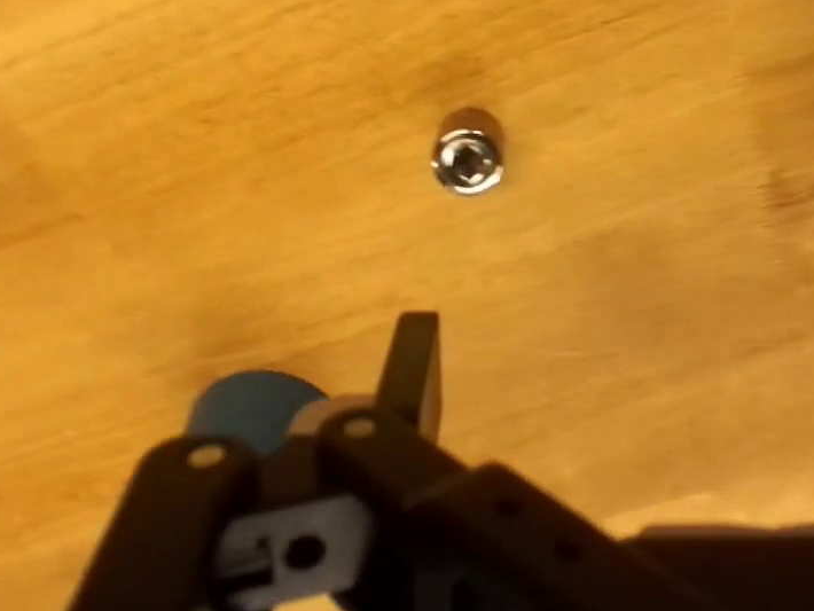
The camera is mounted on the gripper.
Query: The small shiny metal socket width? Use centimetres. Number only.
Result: 2.6
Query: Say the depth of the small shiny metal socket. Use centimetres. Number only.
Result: 31.1
